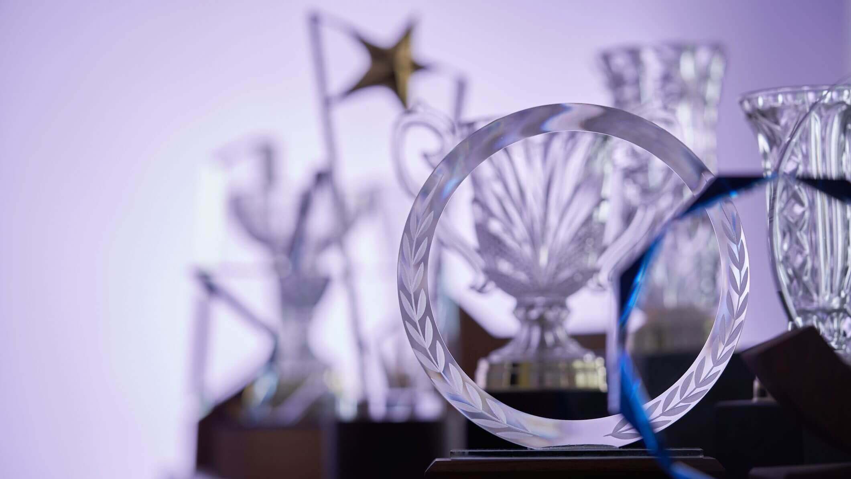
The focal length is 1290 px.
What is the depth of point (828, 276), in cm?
68.5
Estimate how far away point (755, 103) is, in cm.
71.1
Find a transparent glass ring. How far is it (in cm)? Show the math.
Position in the image: (435, 341)
Endpoints: (402, 239), (741, 323)
Size in pixels = √((741 - 402)² + (323 - 239)²) = 349 px
True size ≈ 16.5 cm
Depth = focal length × true size / size in pixels = 1290 × 16.5 / 349 = 61.0 cm
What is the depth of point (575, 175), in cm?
84.2
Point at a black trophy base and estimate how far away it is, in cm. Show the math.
Position in the image: (563, 463)
Endpoints: (425, 471), (719, 463)
Size in pixels = √((719 - 425)² + (471 - 463)²) = 294 px
True size ≈ 13.5 cm
Depth = focal length × true size / size in pixels = 1290 × 13.5 / 294 = 59.2 cm
